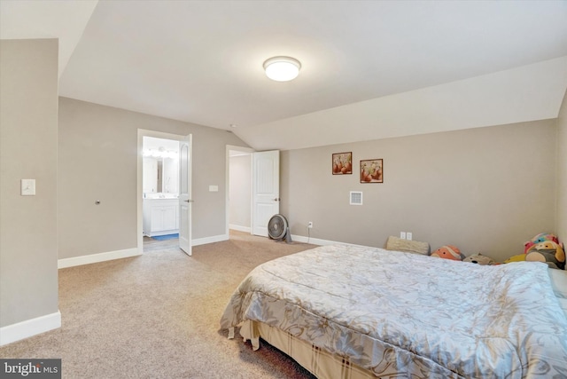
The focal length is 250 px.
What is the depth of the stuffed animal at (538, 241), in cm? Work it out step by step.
Edge pixels: (524, 247), (557, 236)
True size ≈ 38.5 cm
Apparent size = √((557 − 524)² + (247 − 236)²) = 35 px
Distance from the camera = focal length × true size / apparent size = 250 × 38.5 / 35 = 275.0 cm
